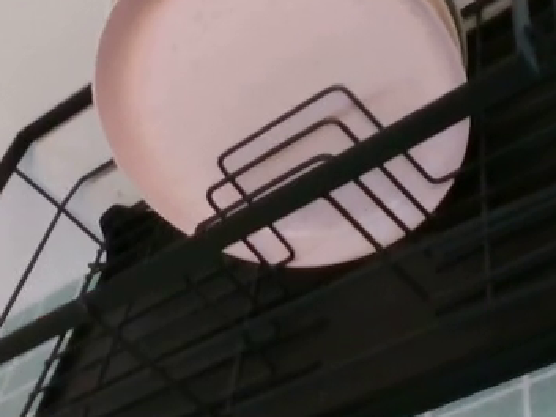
Input: Camera distance of the rack at pixel (544, 250)?
Output: 0.384 metres, roughly.
Input: Depth of the surface at (478, 280) from the viewer?
Output: 0.404 metres from the camera.
Input: How much deeper does the surface at (40, 408) sit in the image than the surface at (528, 318)?
Output: Roughly 0.250 metres farther from the camera.
Input: Checking: how far is the surface at (375, 391) from my camera right now?
Output: 0.417 metres.
